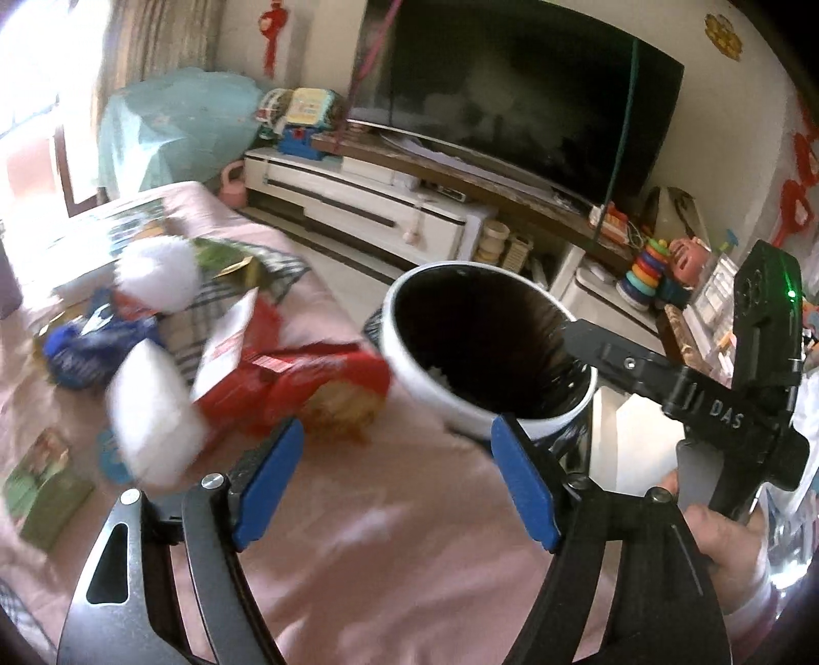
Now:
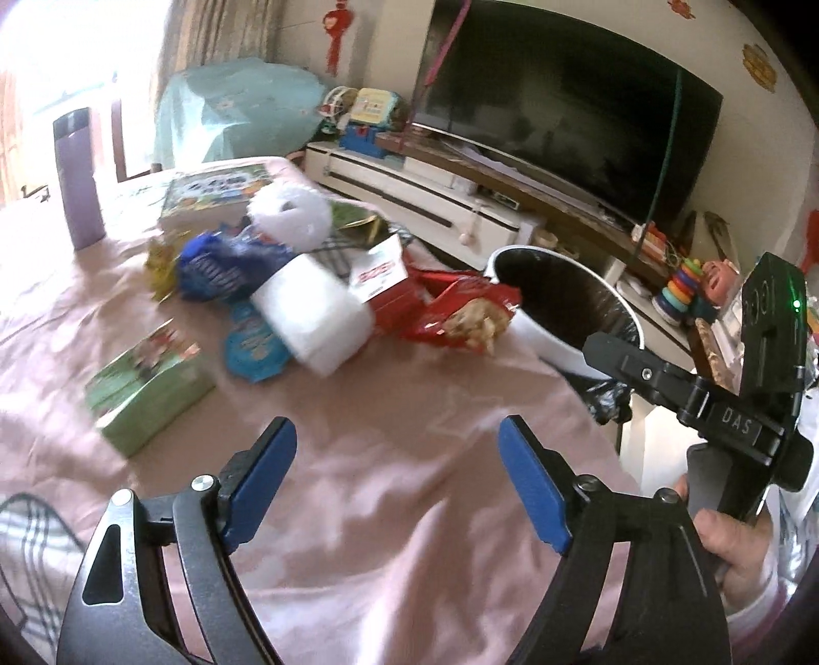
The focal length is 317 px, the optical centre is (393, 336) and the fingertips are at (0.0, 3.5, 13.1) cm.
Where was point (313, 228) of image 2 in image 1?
[178, 287]
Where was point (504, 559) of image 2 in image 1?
out of view
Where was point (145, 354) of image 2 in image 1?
[34, 460]
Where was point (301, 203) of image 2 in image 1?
[164, 261]
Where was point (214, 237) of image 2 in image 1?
[72, 327]
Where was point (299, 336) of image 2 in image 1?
[132, 452]
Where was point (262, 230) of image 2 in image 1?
[131, 295]
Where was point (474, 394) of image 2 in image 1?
[347, 487]
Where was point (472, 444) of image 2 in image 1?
[332, 560]
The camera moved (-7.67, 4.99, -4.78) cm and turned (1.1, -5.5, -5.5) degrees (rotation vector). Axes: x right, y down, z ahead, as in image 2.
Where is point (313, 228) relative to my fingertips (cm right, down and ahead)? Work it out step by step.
Same point in image 1: (178, 287)
Lens distortion: too large to triangulate
Depth ≈ 27.5 cm
Right of the camera ≈ -7.4 cm
Down from the camera ≈ -10.0 cm
Offset = (right, down, depth) - fingertips = (-7.4, -10.0, 27.5) - (0.0, 3.5, 13.1) = (-7.4, -13.5, 14.4) cm
Would the fingertips close on that exact spot? no
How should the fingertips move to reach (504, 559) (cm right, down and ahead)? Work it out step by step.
Same point in image 1: out of view, so can't triangulate
Depth ≈ 13.7 cm
Right of the camera ≈ 6.2 cm
Down from the camera ≈ 12.5 cm
Offset = (right, down, depth) - fingertips = (6.2, 12.5, 13.7) - (0.0, 3.5, 13.1) = (6.2, 9.0, 0.6) cm
Would the fingertips close on that exact spot? no
